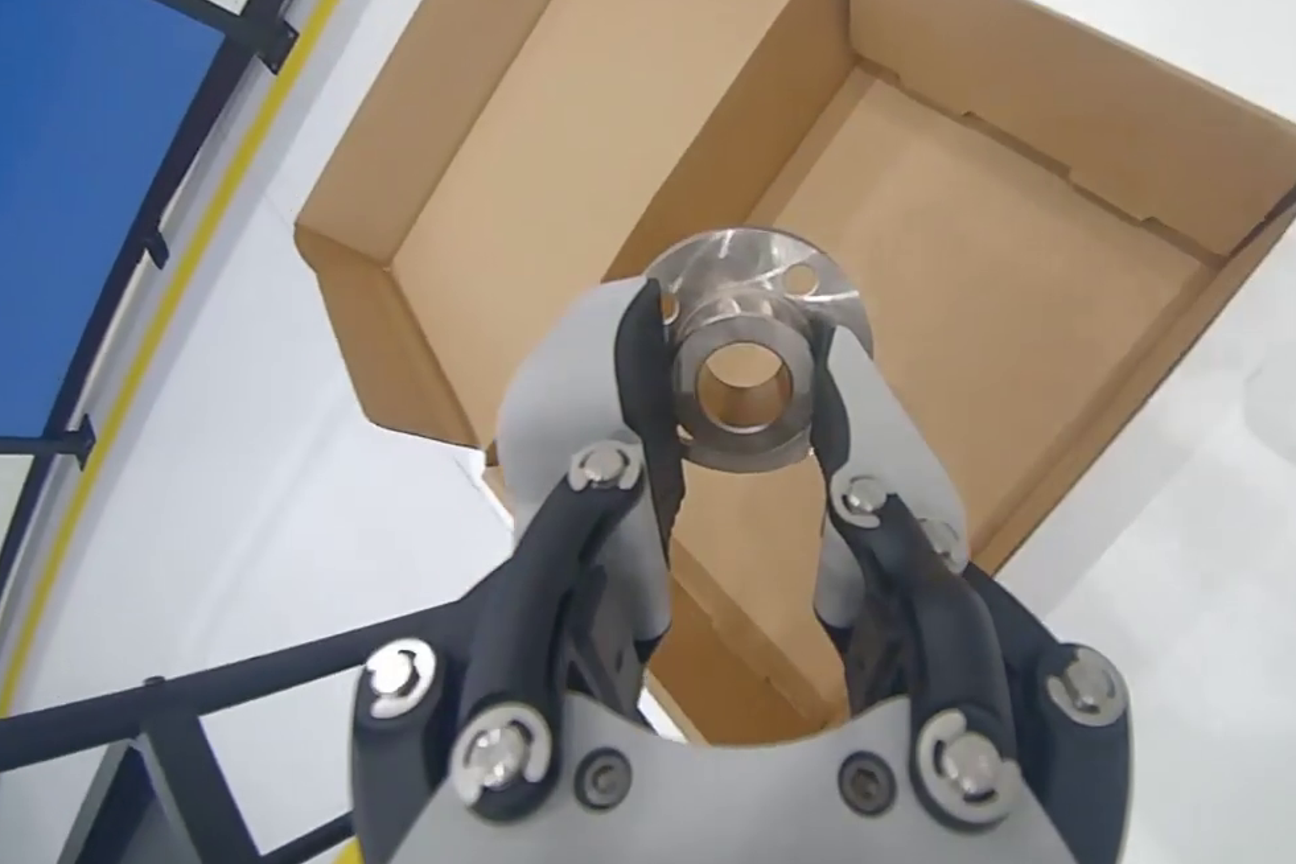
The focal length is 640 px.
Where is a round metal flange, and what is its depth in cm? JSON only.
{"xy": [735, 287], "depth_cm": 13.2}
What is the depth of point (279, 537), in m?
1.06
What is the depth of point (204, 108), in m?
1.31
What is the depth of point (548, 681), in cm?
6.9
